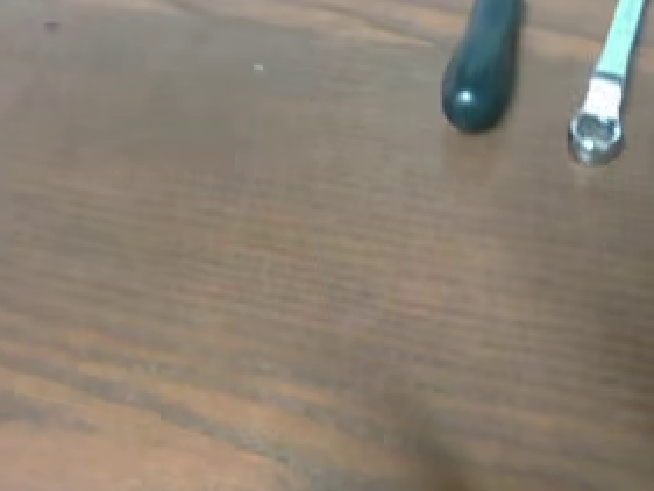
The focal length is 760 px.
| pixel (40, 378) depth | 23.8cm |
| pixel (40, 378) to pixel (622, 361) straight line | 17.2cm |
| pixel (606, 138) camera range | 25.1cm |
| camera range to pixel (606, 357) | 21.1cm |
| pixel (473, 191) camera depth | 25.5cm |
